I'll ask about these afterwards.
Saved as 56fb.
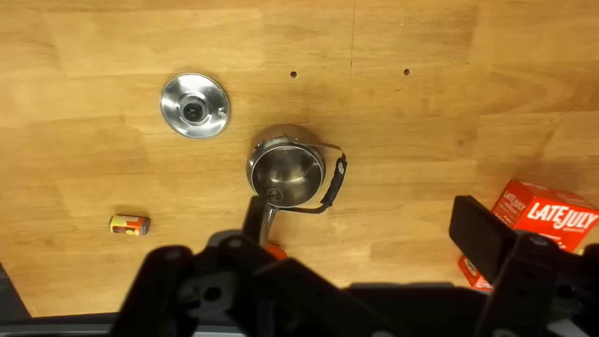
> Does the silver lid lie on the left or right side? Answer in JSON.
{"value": "left"}
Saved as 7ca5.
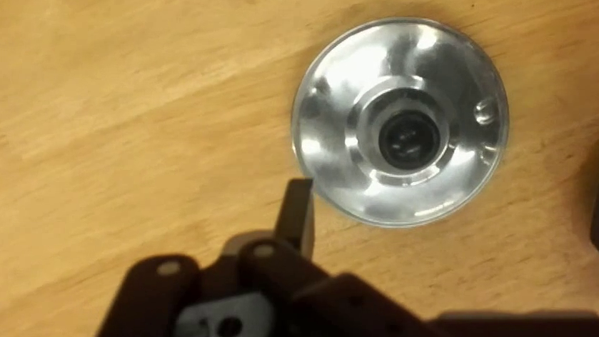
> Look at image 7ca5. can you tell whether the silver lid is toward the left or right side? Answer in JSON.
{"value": "right"}
